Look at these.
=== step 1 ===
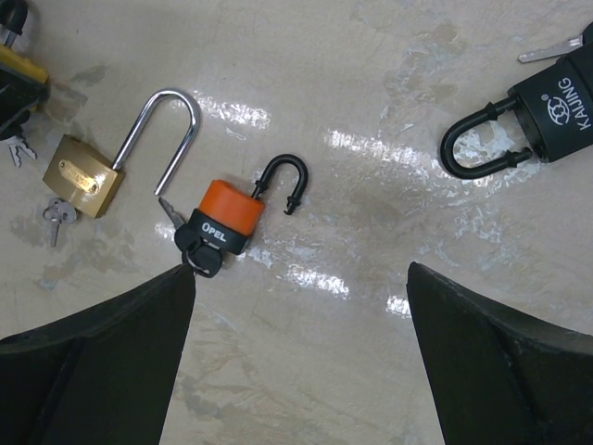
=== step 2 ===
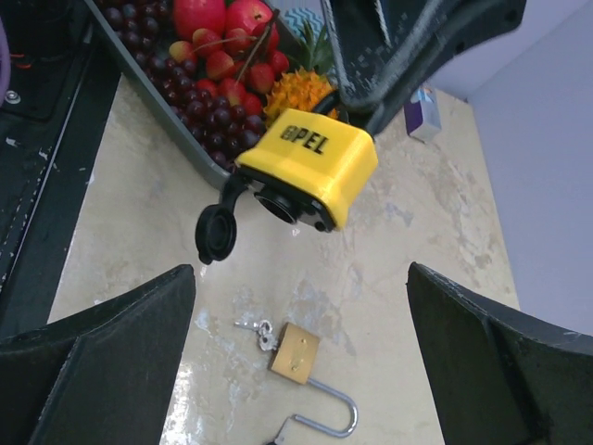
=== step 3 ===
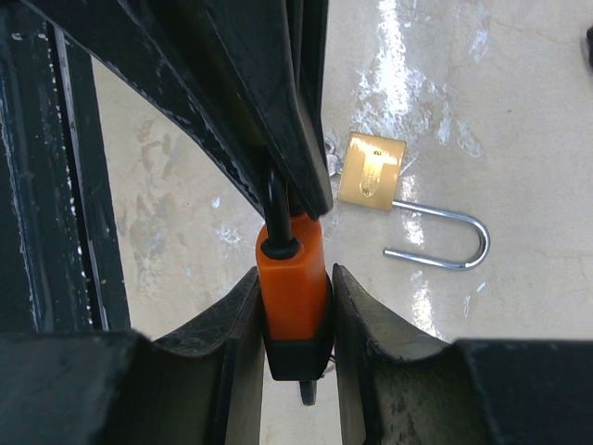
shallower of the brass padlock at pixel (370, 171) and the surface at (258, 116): The surface at (258, 116)
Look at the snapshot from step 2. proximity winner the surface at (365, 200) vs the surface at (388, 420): The surface at (388, 420)
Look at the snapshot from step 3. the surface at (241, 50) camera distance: 68 mm
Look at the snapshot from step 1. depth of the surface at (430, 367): 125 mm
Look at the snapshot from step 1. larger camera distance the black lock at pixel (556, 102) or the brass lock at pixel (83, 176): The brass lock
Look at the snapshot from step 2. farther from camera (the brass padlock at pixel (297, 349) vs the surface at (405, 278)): The surface at (405, 278)
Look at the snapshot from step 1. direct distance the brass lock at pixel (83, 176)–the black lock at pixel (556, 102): 334 mm
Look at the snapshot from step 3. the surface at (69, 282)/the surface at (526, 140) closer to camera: The surface at (526, 140)
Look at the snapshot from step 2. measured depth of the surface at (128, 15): 434 mm
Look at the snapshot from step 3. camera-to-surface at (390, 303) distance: 307 mm
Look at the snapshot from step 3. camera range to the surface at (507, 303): 290 mm
